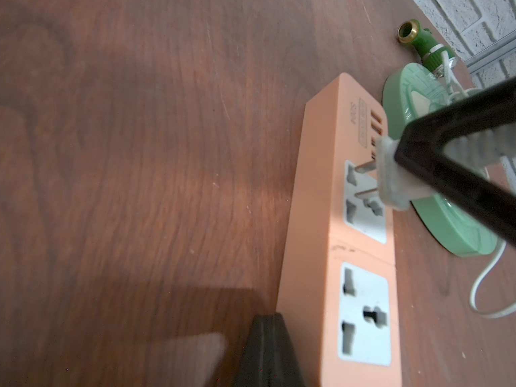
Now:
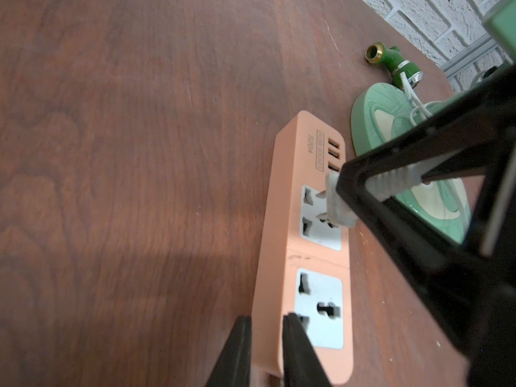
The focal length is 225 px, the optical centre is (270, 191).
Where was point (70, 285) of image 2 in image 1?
[40, 260]
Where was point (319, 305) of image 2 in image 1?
[365, 310]
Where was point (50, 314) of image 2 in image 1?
[7, 299]
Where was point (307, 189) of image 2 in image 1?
[350, 166]
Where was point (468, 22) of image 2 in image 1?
[500, 14]
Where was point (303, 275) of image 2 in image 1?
[348, 271]
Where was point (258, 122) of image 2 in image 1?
[287, 84]
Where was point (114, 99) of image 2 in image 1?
[115, 24]
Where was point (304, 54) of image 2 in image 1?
[336, 18]
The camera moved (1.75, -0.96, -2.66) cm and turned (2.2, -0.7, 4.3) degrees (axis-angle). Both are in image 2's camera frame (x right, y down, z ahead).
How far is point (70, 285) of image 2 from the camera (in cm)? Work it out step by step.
Same point in image 1: (40, 260)
Lens distortion: small, but non-square pixels can throw off triangulation
Depth ~ 9.2 cm
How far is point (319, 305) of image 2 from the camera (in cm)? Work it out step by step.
Same point in image 1: (365, 310)
Lens distortion: small, but non-square pixels can throw off triangulation
Depth ~ 11.9 cm
